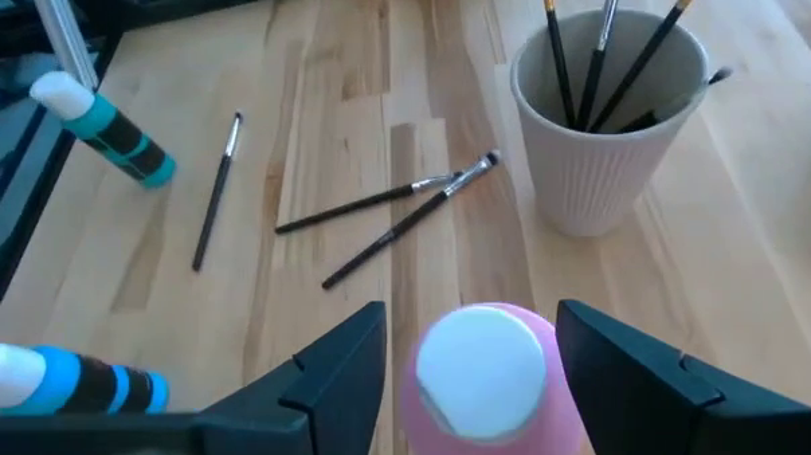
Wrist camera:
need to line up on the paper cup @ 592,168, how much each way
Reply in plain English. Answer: 2.3 inches right and 0.7 inches up in the gripper frame.
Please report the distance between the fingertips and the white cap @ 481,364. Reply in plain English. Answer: Distance is 0.8 inches.
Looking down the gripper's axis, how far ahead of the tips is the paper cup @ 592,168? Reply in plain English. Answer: Approximately 3.9 inches.
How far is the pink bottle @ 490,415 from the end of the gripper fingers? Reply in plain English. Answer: Estimated at 1.1 inches.
